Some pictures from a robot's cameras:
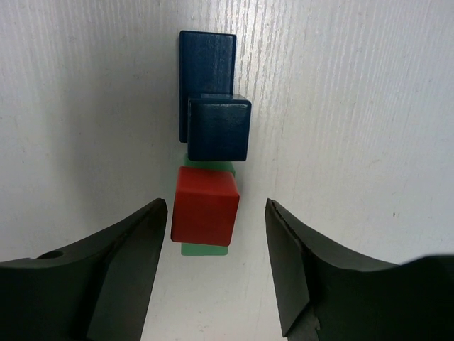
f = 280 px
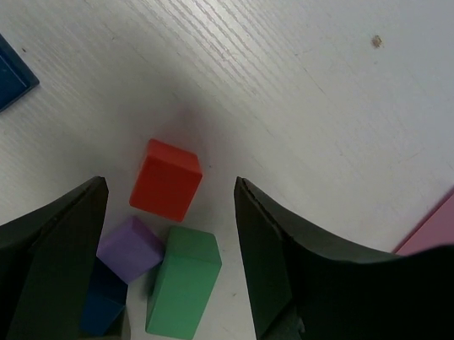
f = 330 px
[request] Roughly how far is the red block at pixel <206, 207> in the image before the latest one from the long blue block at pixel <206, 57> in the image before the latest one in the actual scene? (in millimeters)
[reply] ~79 mm.
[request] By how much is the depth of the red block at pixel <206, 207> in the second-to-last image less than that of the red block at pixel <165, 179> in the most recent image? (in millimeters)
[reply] 35 mm.
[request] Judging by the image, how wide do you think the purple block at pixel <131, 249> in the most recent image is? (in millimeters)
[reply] ~33 mm.
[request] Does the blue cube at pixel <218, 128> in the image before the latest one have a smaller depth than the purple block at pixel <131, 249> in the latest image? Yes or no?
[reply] Yes.
